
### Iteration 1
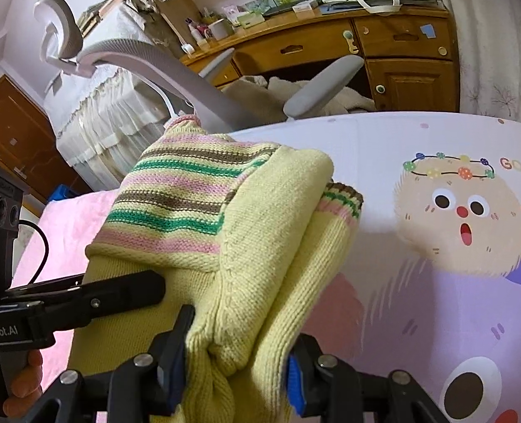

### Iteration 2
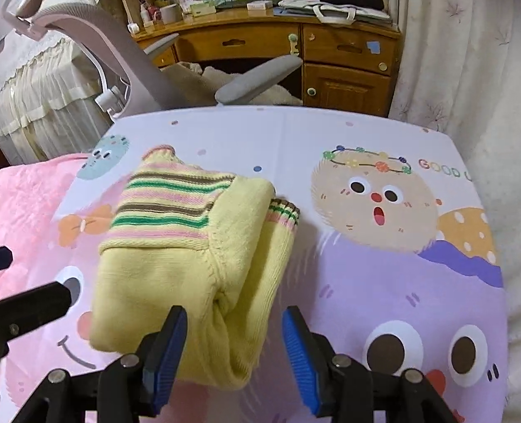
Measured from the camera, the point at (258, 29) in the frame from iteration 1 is 805mm away.
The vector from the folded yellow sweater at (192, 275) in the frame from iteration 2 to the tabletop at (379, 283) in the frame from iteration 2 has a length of 180mm.
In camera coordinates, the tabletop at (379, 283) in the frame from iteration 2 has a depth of 228mm.
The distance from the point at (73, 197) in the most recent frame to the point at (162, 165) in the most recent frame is 228mm.
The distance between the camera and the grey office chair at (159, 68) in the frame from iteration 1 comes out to 342mm.
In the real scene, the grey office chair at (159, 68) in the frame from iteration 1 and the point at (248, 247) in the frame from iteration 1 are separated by 378mm, point to point.
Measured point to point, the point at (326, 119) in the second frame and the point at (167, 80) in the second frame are 303mm apart.
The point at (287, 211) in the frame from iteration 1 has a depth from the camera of 113mm.
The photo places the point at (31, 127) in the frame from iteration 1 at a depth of 2048mm.
